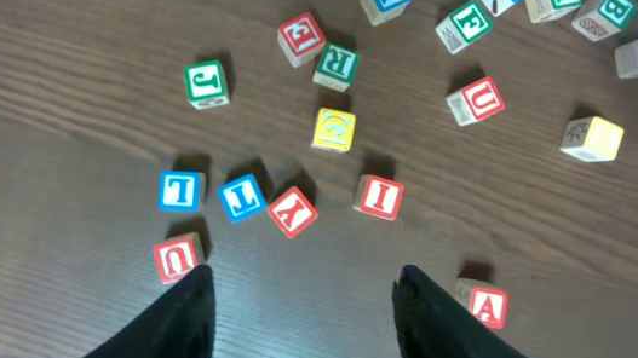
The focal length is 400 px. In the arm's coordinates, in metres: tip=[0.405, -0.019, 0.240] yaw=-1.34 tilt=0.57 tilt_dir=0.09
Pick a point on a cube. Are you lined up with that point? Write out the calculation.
Cube: at (604, 16)
Where the gripper would land: (275, 220)
Error right in the picture ≈ 0.288 m
Error up in the picture ≈ 0.179 m
Picture right, in the arm's axes = (cos(yaw), sin(yaw)) = (cos(-1.34), sin(-1.34)) = (0.229, -0.973)
Picture up, in the arm's axes = (-sin(yaw), cos(yaw)) = (0.973, 0.229)
Move = error right × picture right + error up × picture up = 0.288 × (0.229, -0.973) + 0.179 × (0.973, 0.229) = (0.240, -0.239) m
Target = tip + move = (0.405, -0.019) + (0.240, -0.239) = (0.645, -0.258) m
Distance to move = √(0.240² + (-0.239)²) = 0.339 m
Lined up (within 0.02 m)? 0.339 ≥ 0.02, so no
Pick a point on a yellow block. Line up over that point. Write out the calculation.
Yellow block: at (335, 126)
Where the gripper would land: (275, 220)
Error right in the picture ≈ 0.048 m
Error up in the picture ≈ 0.076 m
Picture right, in the arm's axes = (cos(yaw), sin(yaw)) = (cos(-1.34), sin(-1.34)) = (0.229, -0.973)
Picture up, in the arm's axes = (-sin(yaw), cos(yaw)) = (0.973, 0.229)
Move = error right × picture right + error up × picture up = 0.048 × (0.229, -0.973) + 0.076 × (0.973, 0.229) = (0.085, -0.029) m
Target = tip + move = (0.405, -0.019) + (0.085, -0.029) = (0.490, -0.048) m
Distance to move = √(0.085² + (-0.029)²) = 0.090 m
Lined up to begin with (within 0.02 m)? 0.090 ≥ 0.02, so no
